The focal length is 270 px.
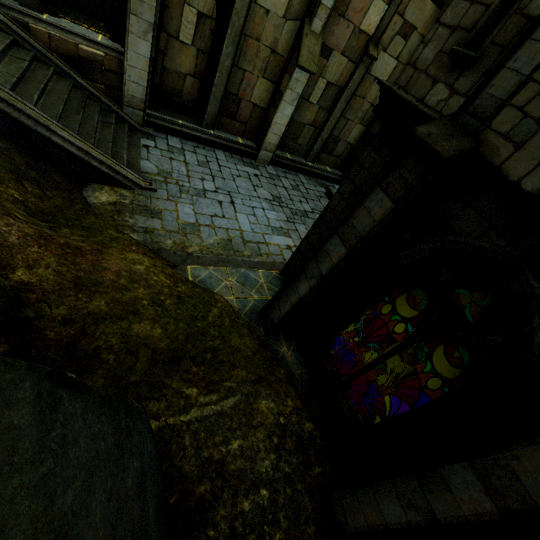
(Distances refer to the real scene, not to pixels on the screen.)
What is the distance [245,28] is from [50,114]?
782 centimetres

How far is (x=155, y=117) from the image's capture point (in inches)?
443

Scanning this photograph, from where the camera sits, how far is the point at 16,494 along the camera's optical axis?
1.30 m

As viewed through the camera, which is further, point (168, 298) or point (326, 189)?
point (326, 189)

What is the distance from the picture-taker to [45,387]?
168 centimetres

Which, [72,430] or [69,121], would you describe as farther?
[69,121]

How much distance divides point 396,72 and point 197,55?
31.6ft

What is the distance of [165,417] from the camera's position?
415 cm

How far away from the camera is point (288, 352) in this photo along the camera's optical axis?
668cm

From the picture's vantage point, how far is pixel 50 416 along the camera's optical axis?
65.6 inches

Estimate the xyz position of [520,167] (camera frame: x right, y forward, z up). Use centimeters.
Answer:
(302, 326, 124)

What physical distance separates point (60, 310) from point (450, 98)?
6.99 metres

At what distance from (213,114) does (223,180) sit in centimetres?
350

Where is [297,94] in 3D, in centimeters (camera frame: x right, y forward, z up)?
(120, 1184, 772)

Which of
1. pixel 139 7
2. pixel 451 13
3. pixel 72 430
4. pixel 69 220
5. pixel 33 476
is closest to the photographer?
pixel 33 476

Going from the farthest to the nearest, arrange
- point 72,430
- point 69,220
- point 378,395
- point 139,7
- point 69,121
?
point 139,7 > point 69,121 > point 378,395 > point 69,220 > point 72,430

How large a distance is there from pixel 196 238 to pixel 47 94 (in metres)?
5.97

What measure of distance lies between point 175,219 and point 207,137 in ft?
19.7

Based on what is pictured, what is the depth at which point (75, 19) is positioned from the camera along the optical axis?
9.13 metres

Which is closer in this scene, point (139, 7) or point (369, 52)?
point (139, 7)

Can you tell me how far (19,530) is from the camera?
1277 millimetres

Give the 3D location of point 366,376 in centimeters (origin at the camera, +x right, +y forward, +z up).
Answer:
(261, 729, -288)

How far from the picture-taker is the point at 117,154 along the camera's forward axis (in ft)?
29.2
